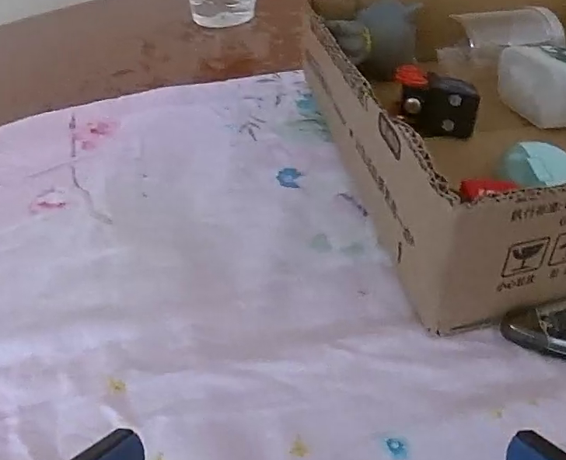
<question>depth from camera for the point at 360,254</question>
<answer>Roughly 0.285 m.</answer>
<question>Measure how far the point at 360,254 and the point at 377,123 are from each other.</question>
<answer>Around 0.067 m, point to point.</answer>
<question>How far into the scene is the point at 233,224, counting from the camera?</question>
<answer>0.303 m.</answer>
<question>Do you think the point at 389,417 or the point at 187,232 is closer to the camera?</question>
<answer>Should be the point at 389,417.</answer>
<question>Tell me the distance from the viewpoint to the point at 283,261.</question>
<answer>Depth: 0.282 m.</answer>
